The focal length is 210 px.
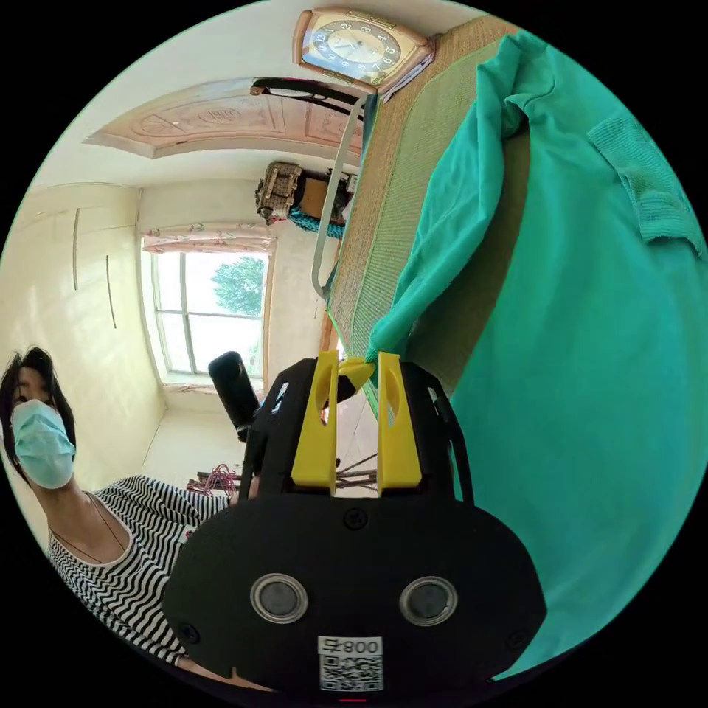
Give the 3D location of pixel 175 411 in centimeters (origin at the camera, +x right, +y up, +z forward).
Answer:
(-335.7, -100.2, 294.9)

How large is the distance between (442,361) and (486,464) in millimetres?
103

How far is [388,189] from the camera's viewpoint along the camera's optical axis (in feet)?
1.122

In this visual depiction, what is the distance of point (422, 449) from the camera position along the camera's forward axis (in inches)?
2.64

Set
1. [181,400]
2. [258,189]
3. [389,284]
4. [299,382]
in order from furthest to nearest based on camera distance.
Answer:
[181,400], [258,189], [389,284], [299,382]

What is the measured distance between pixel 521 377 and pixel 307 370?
0.137 meters

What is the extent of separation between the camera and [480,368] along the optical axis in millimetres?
146

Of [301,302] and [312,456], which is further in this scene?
[301,302]

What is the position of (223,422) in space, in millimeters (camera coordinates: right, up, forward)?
(-2407, -1173, 3270)

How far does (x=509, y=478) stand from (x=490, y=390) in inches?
2.65

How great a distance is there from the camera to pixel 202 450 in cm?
263.8

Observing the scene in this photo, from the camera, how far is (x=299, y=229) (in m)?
2.149

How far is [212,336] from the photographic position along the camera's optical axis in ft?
9.045

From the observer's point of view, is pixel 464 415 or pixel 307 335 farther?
pixel 307 335

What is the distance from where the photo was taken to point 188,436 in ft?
8.870

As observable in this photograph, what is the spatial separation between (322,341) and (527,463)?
307.3 centimetres

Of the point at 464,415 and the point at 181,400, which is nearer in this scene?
the point at 464,415

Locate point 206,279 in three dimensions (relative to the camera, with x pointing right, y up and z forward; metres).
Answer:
(-2.021, 1.082, 2.276)

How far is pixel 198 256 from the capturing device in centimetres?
207.0

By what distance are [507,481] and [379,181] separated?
1.923 ft

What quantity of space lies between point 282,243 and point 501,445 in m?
2.716

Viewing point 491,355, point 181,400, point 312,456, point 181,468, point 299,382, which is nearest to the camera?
point 312,456

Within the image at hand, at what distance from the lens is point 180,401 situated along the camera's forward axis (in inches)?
117.48
